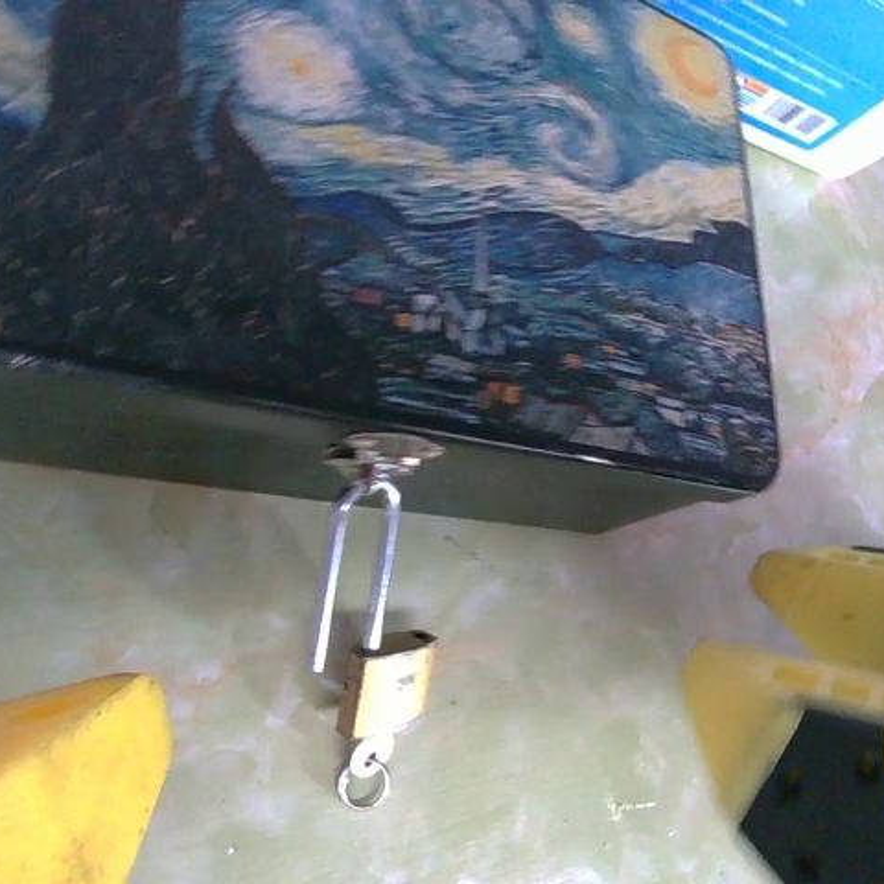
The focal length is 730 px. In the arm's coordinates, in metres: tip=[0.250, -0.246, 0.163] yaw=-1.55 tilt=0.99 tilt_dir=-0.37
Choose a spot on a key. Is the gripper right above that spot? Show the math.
Key: pixel (367, 776)
Going straight down, the gripper lands at: (283, 694)
Offset right in the image ~ 0.029 m
Offset up in the image ~ -0.023 m
Image right, in the arm's axes = (cos(yaw), sin(yaw)) = (cos(-1.55), sin(-1.55)) = (0.021, -1.000)
Image up, in the arm's axes = (-sin(yaw), cos(yaw)) = (1.000, 0.021)
Move = offset right * image right + offset up * image up = 0.029 * (0.021, -1.000) + (-0.023) * (1.000, 0.021) = (-0.022, -0.029) m
Target = tip + move = (0.250, -0.246) + (-0.022, -0.029) = (0.228, -0.275) m
Distance to move = sqrt((-0.022)**2 + (-0.029)**2) = 0.036 m
Lined up (within 0.02 m)? 0.036 >= 0.02, so no
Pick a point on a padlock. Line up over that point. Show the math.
Padlock: pixel (387, 680)
Going straight down, the gripper lands at: (283, 694)
Offset right in the image ~ 0.024 m
Offset up in the image ~ 0.004 m
Image right, in the arm's axes = (cos(yaw), sin(yaw)) = (cos(-1.55), sin(-1.55)) = (0.021, -1.000)
Image up, in the arm's axes = (-sin(yaw), cos(yaw)) = (1.000, 0.021)
Move = offset right * image right + offset up * image up = 0.024 * (0.021, -1.000) + 0.004 * (1.000, 0.021) = (0.005, -0.024) m
Target = tip + move = (0.250, -0.246) + (0.005, -0.024) = (0.255, -0.270) m
Distance to move = sqrt(0.005**2 + (-0.024)**2) = 0.025 m
Lined up already (within 0.02 m)? 0.025 >= 0.02, so no
